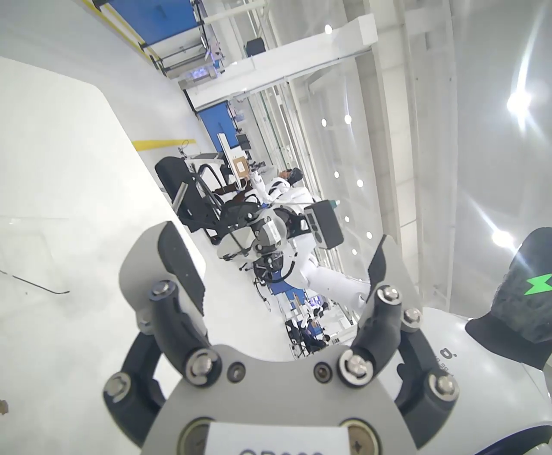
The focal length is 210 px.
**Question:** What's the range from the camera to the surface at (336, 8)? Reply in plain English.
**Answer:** The estimated depth of the surface at (336, 8) from the camera is 323.9 centimetres.

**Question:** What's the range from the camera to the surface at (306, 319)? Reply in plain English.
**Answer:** The estimated depth of the surface at (306, 319) from the camera is 530.6 centimetres.

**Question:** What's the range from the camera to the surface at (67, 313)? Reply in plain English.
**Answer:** The estimated depth of the surface at (67, 313) from the camera is 23.3 centimetres.

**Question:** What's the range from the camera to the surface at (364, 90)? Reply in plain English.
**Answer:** The estimated depth of the surface at (364, 90) from the camera is 387.4 centimetres.

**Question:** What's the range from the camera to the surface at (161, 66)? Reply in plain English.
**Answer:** The estimated depth of the surface at (161, 66) from the camera is 375.4 centimetres.

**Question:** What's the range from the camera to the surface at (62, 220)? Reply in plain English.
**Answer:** The estimated depth of the surface at (62, 220) from the camera is 27.4 centimetres.

